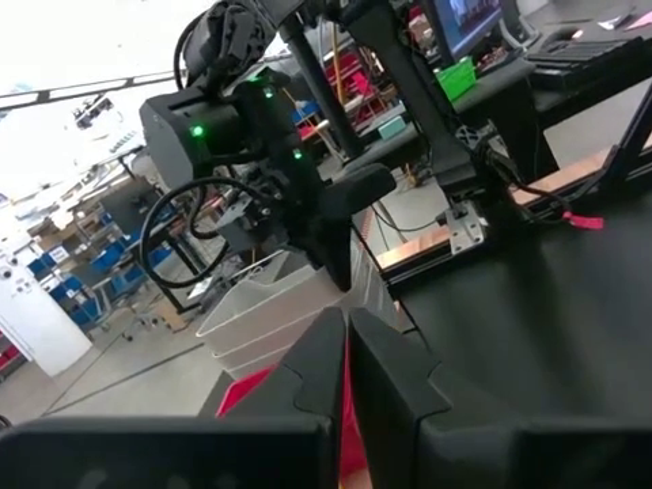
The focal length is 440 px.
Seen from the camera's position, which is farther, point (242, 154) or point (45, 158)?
point (45, 158)

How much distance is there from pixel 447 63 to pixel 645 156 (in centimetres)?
41.0

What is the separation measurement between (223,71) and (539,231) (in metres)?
0.49

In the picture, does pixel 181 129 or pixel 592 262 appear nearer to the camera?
pixel 181 129

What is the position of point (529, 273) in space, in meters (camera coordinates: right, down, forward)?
(0.260, 0.038, 0.576)

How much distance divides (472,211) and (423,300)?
146mm

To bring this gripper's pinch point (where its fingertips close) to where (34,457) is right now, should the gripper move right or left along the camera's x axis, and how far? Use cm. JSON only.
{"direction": "left", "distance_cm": 2.8}

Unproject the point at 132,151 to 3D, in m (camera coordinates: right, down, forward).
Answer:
(-2.198, -1.053, 4.869)

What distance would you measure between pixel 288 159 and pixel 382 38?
0.25m

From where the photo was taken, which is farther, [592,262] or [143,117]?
[592,262]

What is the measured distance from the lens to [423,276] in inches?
27.99

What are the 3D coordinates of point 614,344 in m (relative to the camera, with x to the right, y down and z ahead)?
(0.269, 0.093, 0.419)

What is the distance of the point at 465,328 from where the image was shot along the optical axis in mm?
554

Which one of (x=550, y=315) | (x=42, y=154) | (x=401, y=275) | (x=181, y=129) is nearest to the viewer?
(x=181, y=129)

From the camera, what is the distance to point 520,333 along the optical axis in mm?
495

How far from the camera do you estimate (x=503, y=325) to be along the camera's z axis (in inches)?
20.56

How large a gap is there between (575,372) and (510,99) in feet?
2.16

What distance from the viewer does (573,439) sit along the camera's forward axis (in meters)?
0.04

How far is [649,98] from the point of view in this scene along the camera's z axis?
0.55m

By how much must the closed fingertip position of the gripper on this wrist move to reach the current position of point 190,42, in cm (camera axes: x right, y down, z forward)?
(-12.6, -20.1, 27.8)

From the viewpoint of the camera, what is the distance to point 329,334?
87 millimetres

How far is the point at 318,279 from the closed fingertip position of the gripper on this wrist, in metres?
0.32

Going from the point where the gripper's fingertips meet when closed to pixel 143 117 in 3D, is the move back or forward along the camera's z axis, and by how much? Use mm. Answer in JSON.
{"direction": "forward", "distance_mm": 248}

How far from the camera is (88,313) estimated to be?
4.68 m

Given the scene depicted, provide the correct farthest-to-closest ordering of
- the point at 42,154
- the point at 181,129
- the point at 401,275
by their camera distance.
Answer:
the point at 42,154
the point at 401,275
the point at 181,129

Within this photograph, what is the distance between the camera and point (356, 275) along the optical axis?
48.3 centimetres

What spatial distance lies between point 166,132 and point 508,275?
0.47 m
